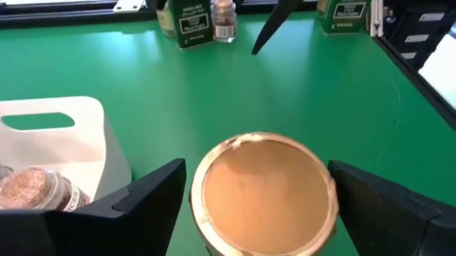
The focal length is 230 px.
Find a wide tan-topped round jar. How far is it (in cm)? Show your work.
Pixel: (263, 198)
Edge pixels: (191, 194), (335, 194)
Size in pixels = 335 − 191 = 144 px
True size ≈ 5.4 cm
Depth = focal length × true size / size in pixels = 230 × 5.4 / 144 = 8.6 cm
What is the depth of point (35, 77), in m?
0.337
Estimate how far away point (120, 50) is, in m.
0.376
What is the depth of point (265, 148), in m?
0.097
